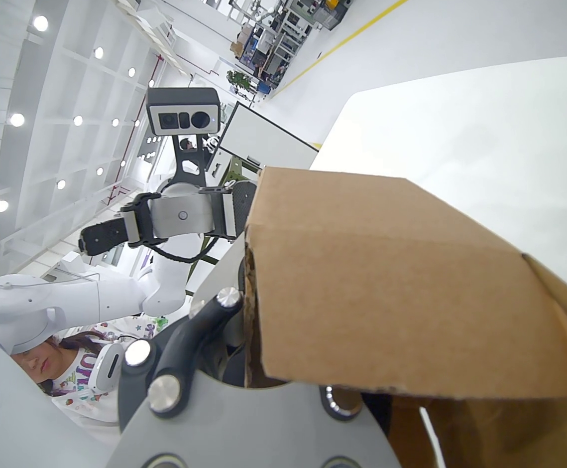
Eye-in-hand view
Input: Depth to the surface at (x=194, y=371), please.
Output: 6.3 centimetres.
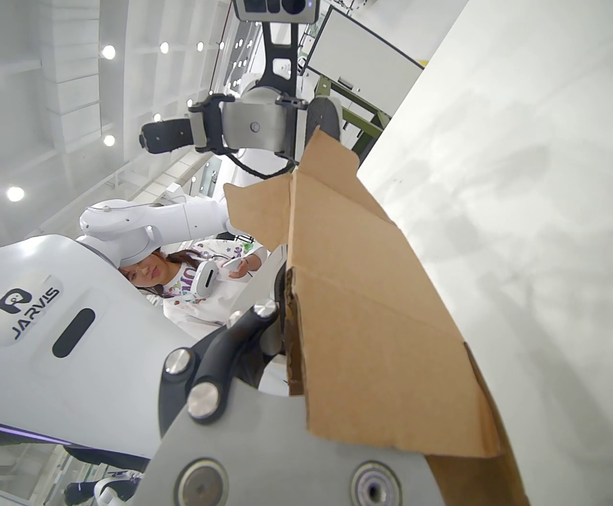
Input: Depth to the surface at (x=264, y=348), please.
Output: 7.7 centimetres.
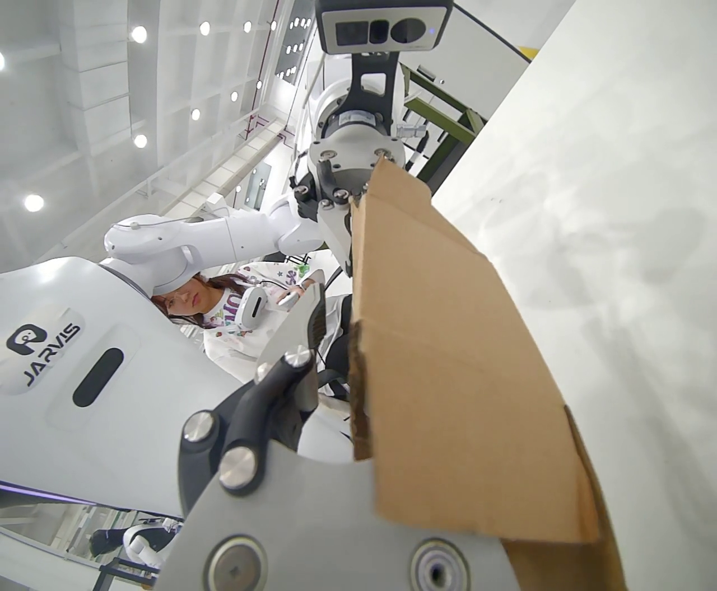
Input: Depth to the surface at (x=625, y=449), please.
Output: 15.8 centimetres.
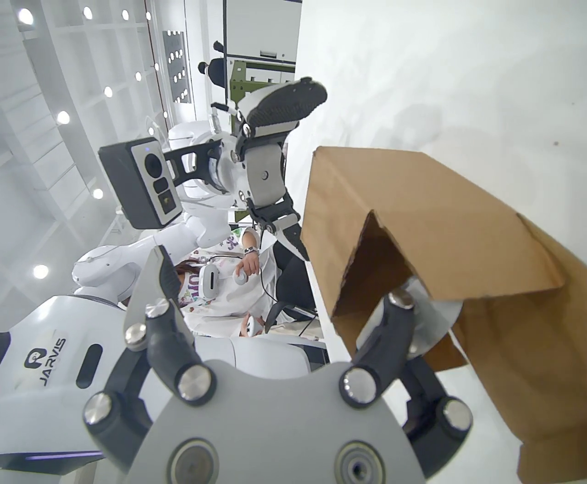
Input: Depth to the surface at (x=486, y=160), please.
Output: 11.1 centimetres.
